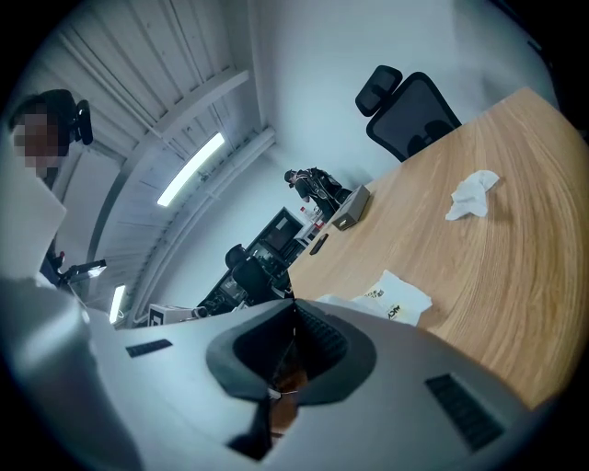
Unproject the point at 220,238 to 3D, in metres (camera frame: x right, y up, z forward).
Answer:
(-1.629, -0.129, 2.864)

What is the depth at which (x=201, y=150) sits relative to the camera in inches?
55.43

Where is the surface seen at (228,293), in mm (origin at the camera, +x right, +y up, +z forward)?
(-1533, -1435, 2934)

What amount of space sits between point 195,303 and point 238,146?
377.5cm

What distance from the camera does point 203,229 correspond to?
9.213 ft

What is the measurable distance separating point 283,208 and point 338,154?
1657mm

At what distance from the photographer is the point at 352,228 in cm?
56.5

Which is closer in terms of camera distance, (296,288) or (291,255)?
(296,288)

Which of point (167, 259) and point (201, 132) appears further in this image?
point (167, 259)

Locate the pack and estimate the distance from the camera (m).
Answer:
[391, 300], 0.163 m

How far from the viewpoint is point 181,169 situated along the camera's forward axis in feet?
4.461

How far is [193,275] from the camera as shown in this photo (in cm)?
271.6

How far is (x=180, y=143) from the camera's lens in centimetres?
153.7

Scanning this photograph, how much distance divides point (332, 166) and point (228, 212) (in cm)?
233.8

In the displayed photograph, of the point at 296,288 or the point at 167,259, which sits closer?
the point at 296,288

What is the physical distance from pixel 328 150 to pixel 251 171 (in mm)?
1878

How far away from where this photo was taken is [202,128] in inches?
64.61

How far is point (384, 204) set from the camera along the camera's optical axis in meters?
0.448
